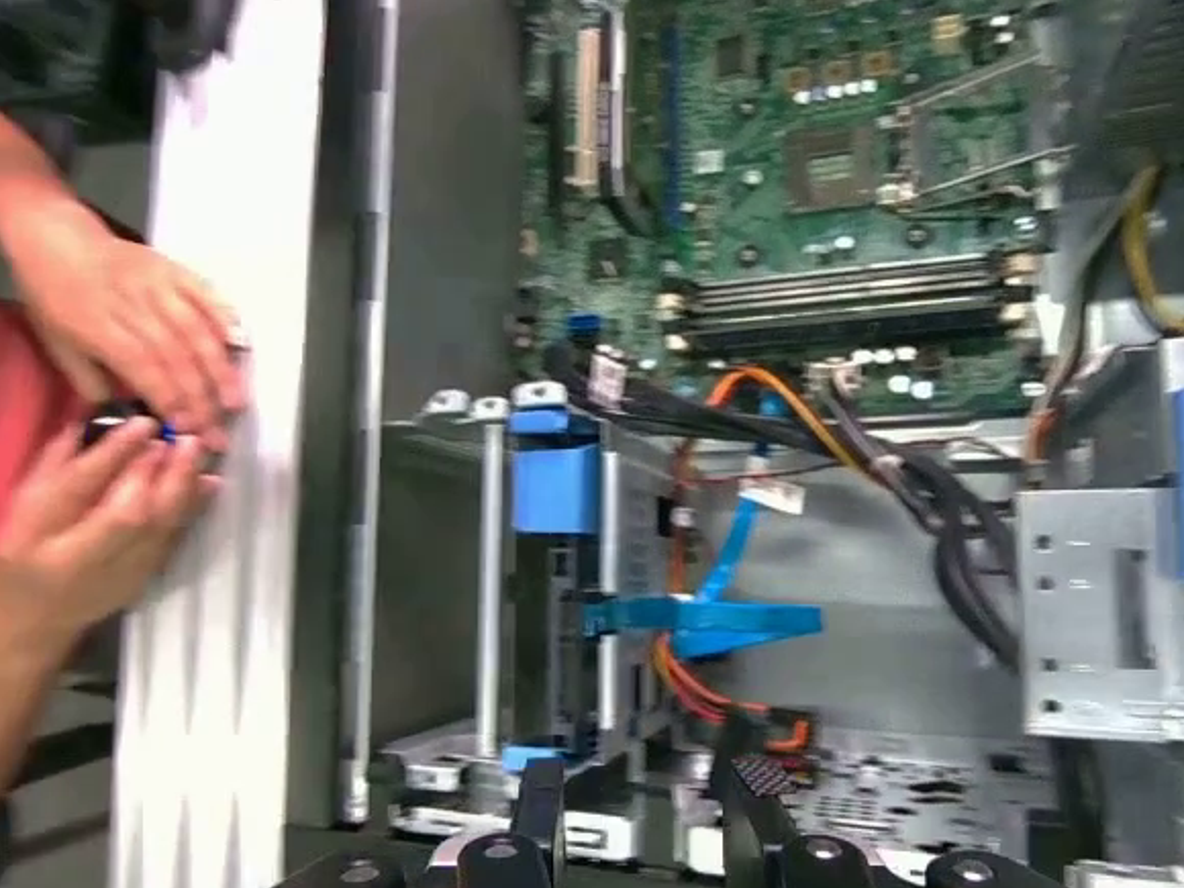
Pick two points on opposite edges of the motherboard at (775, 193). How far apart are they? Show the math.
Actual size ≈ 24.9 cm
Edge pixels: (527, 184), (1037, 204)
Apparent size = √((1037 - 527)² + (204 - 184)²) = 510 px
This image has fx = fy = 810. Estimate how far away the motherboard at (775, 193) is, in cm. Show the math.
Distance from the camera = focal length × actual size / apparent size = 810 × 24.9 / 510 = 39.5 cm
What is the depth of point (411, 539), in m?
0.33
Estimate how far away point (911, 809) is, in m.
0.28
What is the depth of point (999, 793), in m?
0.30
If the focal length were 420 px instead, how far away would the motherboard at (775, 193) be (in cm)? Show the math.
Distance from the camera = focal length × actual size / apparent size = 420 × 24.9 / 510 = 20.5 cm
